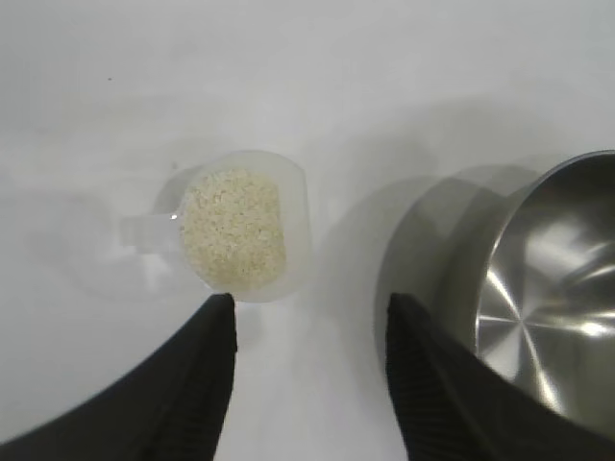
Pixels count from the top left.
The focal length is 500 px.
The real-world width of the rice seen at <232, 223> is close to 2.0 inches.
